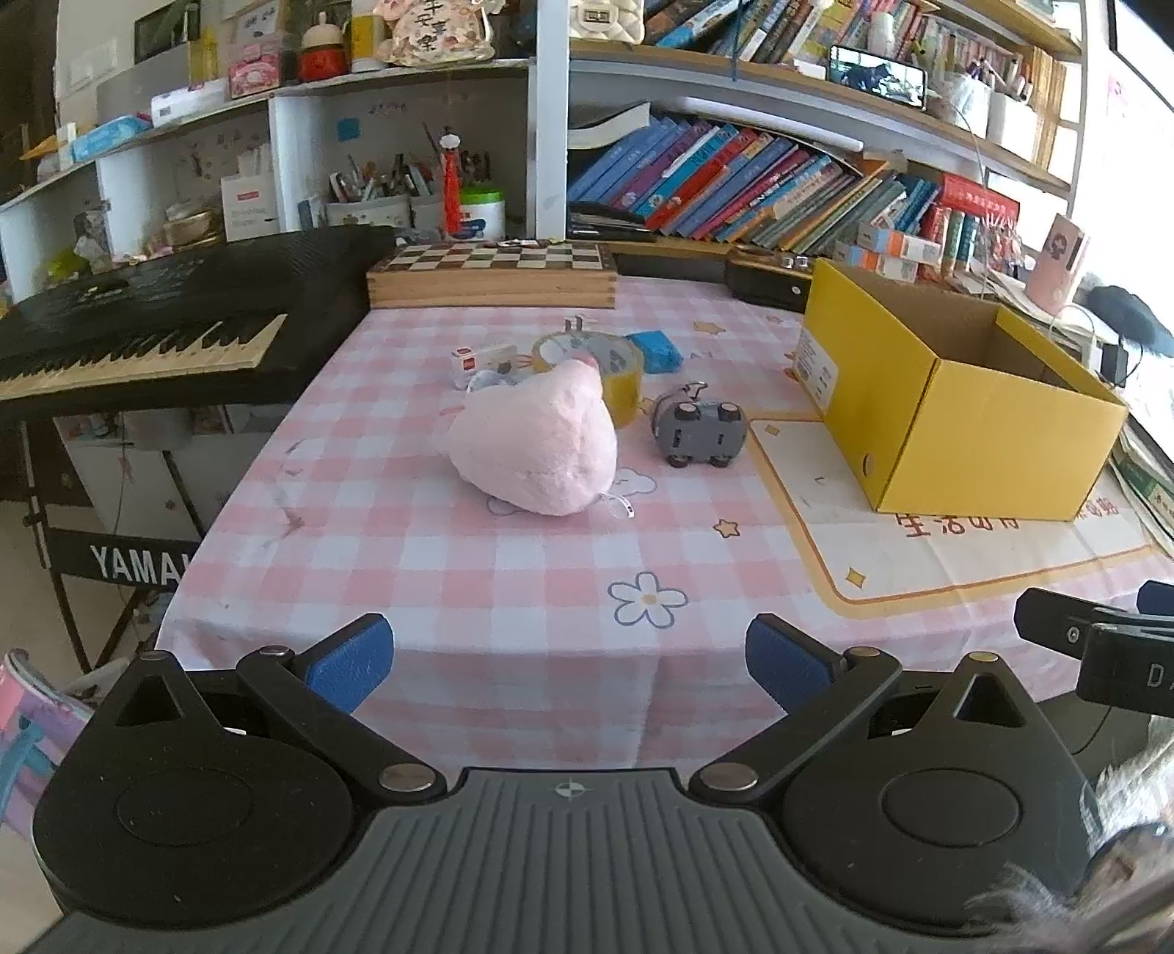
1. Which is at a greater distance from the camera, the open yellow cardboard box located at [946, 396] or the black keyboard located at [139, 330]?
the black keyboard
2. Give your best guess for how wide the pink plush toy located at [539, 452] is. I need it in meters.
about 0.094 m
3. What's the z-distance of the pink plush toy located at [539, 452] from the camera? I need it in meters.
about 0.284 m
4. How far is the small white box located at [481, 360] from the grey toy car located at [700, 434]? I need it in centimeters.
about 19.0 cm
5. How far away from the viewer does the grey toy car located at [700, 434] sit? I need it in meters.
about 0.354 m
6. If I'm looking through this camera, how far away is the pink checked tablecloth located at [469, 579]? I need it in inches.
about 11.1 in
